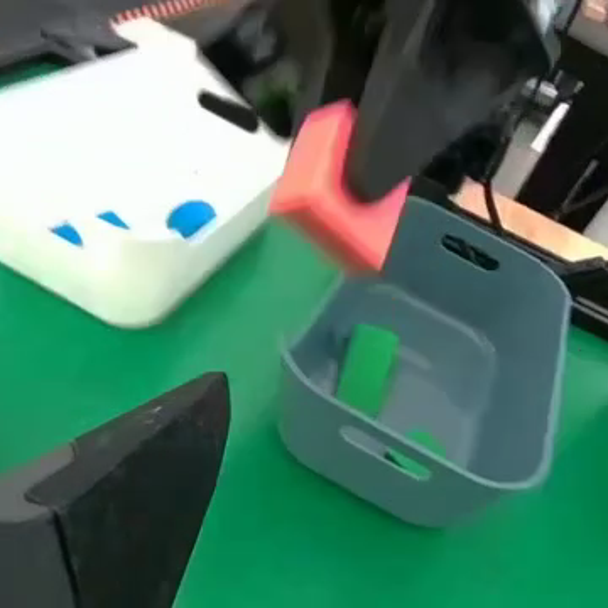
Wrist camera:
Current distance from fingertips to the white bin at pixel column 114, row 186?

36.2 cm

